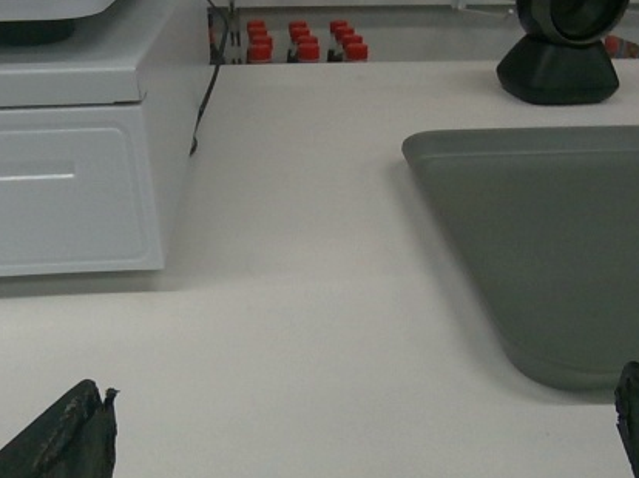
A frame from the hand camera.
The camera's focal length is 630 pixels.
1. i need the depth for the point at (x=337, y=306)
Report lengths in cm.
30.4
2. Give the 3D distance separating the point at (x=232, y=225) and the point at (x=494, y=97). Report lengths in cm.
35.1
3. How far is the point at (x=588, y=358) from me, looking through this camera, in cm?
27.0
4. Depth reading at the point at (x=232, y=225), in cm?
37.6
